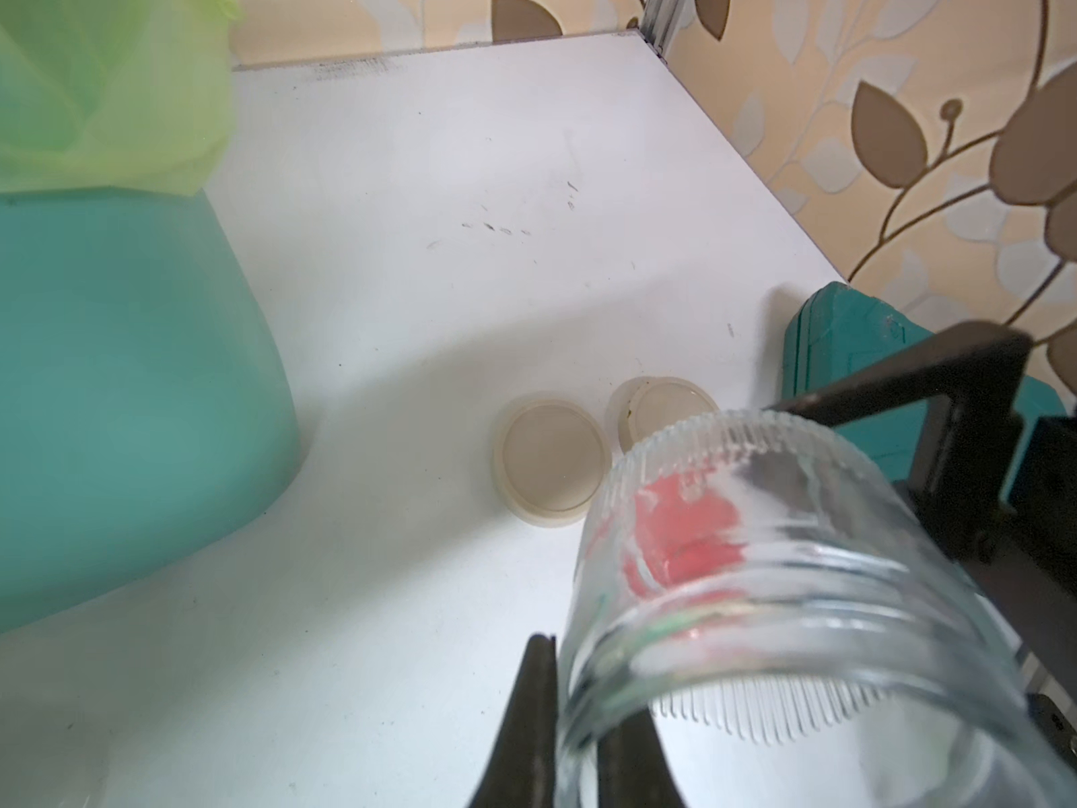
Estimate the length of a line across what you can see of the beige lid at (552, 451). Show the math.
Physical size ≈ 8.2 cm
Endpoints: (518, 515), (577, 406)
Size in the image = √((577 - 518)² + (515 - 406)²) = 124 px
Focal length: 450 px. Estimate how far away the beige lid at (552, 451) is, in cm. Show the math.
Depth = focal length × physical size / size in the image = 450 × 8.2 / 124 = 29.8 cm
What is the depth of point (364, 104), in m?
0.400
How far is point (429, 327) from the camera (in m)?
0.326
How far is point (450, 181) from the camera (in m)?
0.389
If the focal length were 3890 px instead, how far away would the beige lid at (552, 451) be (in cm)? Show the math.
Depth = focal length × physical size / size in the image = 3890 × 8.2 / 124 = 257.2 cm
